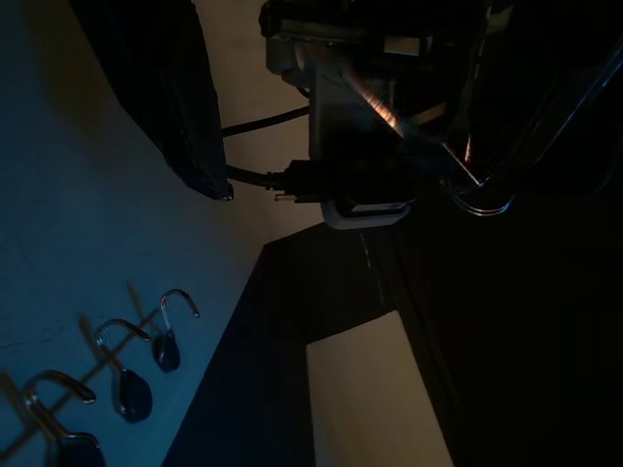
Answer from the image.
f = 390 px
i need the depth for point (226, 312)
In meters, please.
0.352 meters.
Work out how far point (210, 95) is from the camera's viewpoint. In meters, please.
0.091 meters.
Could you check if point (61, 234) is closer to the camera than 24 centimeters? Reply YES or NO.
YES.
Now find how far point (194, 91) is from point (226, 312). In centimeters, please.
29.3 centimeters.
